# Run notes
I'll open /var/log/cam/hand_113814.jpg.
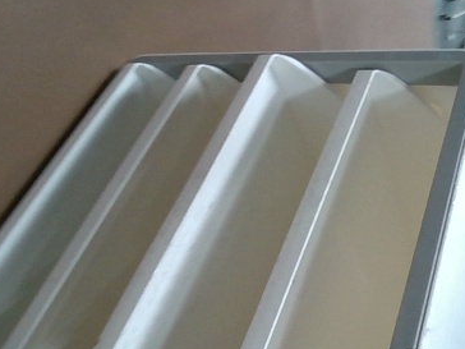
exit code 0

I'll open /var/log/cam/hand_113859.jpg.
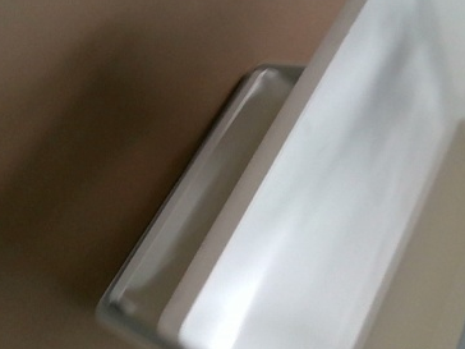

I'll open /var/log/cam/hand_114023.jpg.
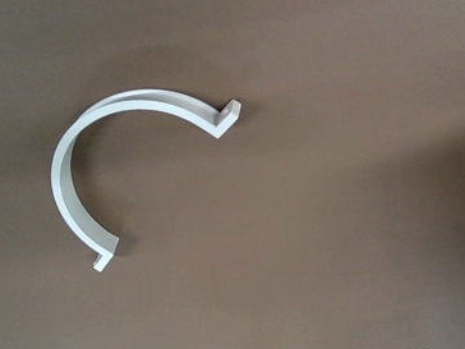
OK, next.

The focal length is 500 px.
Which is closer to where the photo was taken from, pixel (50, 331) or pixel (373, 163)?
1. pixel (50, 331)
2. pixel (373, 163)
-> 2. pixel (373, 163)
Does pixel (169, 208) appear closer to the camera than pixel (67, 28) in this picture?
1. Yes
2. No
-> 2. No
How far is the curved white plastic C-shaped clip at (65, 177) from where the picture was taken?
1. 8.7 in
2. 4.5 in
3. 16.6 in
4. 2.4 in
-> 3. 16.6 in
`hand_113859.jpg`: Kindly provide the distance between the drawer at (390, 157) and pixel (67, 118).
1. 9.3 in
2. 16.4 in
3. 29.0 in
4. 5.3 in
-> 1. 9.3 in
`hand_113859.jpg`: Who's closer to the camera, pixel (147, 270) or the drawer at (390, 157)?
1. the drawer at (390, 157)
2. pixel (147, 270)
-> 1. the drawer at (390, 157)
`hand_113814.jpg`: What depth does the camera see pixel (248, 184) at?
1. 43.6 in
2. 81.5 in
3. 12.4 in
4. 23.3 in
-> 3. 12.4 in
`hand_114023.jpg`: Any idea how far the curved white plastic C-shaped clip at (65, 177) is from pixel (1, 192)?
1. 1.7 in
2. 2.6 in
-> 2. 2.6 in
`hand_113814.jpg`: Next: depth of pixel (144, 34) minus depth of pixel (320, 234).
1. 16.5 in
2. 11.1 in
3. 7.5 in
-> 3. 7.5 in
